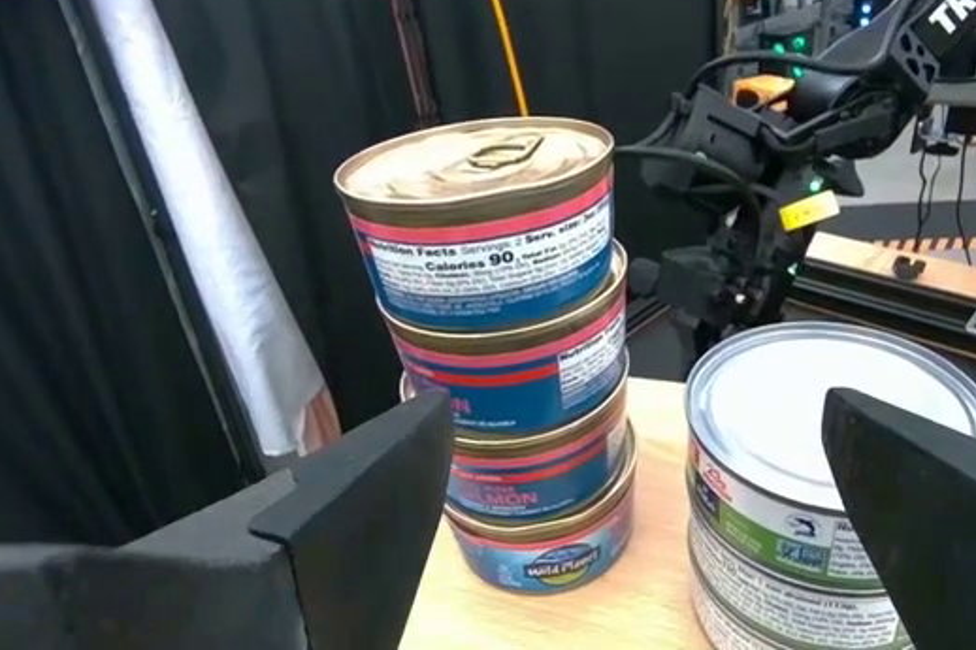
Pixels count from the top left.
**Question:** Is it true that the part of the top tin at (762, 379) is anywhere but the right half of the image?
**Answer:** no

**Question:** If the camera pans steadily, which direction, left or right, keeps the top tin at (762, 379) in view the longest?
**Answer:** right

